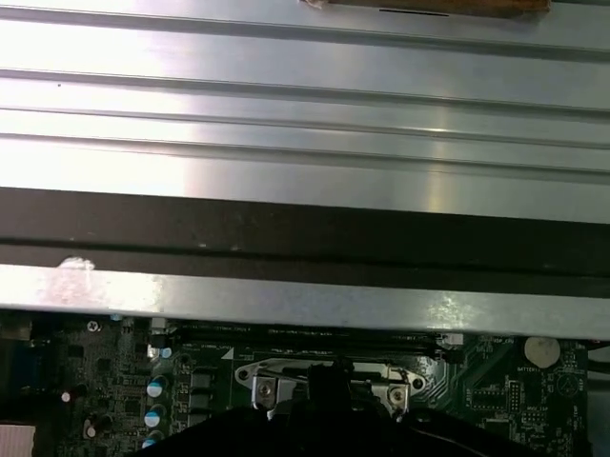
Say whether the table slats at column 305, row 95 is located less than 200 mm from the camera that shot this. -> Nope.
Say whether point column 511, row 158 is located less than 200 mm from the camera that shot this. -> Nope.
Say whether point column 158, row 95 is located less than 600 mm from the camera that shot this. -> Yep.
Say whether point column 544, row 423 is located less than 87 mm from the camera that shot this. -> Nope.
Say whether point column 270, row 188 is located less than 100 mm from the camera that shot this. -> Nope.
